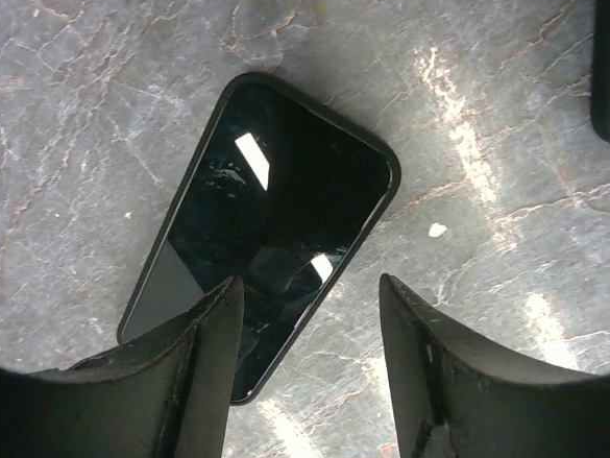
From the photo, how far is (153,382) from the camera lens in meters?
0.07

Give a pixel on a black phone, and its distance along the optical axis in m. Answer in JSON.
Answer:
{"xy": [269, 222], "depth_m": 0.168}

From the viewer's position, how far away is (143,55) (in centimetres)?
15.7

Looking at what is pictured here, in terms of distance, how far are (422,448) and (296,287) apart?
97mm

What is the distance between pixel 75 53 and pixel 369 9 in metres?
0.11

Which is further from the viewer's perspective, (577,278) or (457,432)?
(577,278)

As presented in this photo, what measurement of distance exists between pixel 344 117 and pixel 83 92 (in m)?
0.10

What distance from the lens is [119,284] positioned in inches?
7.84

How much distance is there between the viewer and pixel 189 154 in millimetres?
171

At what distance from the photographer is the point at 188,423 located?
0.09 metres

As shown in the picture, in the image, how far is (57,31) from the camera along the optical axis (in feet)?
0.52

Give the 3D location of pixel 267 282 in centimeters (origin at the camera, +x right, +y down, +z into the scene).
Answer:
(-1.6, 2.3, 17.9)

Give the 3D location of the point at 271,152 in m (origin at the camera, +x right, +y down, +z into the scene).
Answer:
(-0.013, -0.029, 0.156)

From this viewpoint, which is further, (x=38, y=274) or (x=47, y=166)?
(x=38, y=274)

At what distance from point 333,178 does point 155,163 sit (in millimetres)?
76

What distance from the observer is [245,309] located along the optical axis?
0.613ft

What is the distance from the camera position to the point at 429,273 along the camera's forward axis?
0.18m

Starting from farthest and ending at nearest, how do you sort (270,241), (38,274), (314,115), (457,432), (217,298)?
(38,274)
(270,241)
(314,115)
(217,298)
(457,432)
